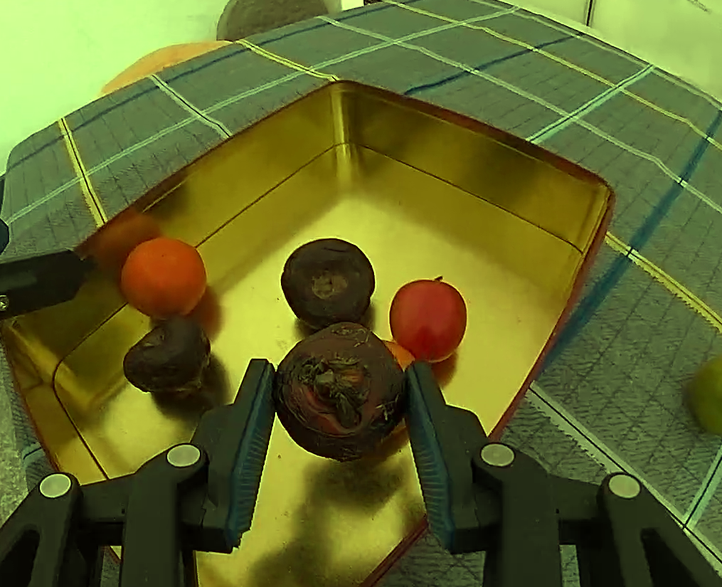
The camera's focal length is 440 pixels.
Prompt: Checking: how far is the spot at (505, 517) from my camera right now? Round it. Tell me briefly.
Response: About 6 cm from the camera.

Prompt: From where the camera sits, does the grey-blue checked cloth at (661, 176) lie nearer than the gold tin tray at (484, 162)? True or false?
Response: False.

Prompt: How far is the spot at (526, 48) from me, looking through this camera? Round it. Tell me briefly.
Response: Its depth is about 38 cm.

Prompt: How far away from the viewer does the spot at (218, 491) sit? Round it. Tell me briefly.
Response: 7 cm or so.

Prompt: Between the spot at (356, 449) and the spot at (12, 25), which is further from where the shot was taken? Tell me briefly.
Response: That's the spot at (12, 25).

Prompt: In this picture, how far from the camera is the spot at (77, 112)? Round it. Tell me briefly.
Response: 36 cm.

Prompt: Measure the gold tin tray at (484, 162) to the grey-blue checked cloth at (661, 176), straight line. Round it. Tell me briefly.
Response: Roughly 16 cm.

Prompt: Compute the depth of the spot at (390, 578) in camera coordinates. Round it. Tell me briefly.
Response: Close to 13 cm.

